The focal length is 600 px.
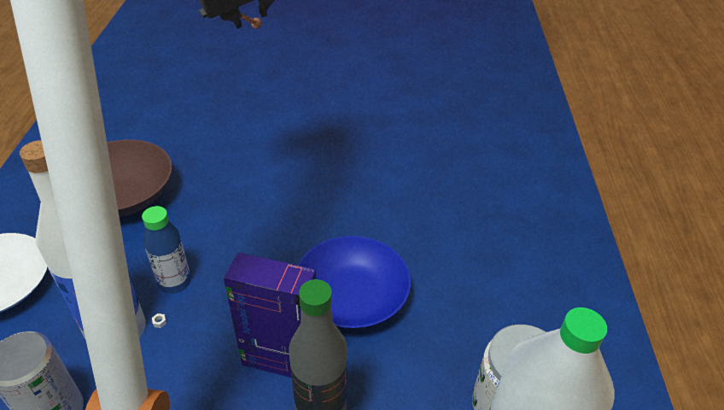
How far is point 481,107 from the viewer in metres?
1.186

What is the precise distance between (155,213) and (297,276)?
9.34 inches

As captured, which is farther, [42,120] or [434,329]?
[434,329]

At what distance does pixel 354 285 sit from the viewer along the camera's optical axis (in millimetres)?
853

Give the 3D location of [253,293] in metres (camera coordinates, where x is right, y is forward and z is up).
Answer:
(-0.117, 0.646, -0.095)

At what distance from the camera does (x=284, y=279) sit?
0.640 metres

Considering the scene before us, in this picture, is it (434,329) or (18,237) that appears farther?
(18,237)

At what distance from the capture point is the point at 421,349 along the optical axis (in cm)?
78.4

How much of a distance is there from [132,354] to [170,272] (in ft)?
1.038

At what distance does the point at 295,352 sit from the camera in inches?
23.77

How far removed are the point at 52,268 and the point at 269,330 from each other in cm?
24.6

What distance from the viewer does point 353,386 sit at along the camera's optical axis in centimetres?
74.4

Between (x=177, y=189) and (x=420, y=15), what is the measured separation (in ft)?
2.548

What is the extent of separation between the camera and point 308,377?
1.999 feet

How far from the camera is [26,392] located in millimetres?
620

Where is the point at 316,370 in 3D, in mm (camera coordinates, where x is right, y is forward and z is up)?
(-45, 600, -165)

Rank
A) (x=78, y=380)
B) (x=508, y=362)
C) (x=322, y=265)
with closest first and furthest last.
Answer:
(x=508, y=362) < (x=78, y=380) < (x=322, y=265)
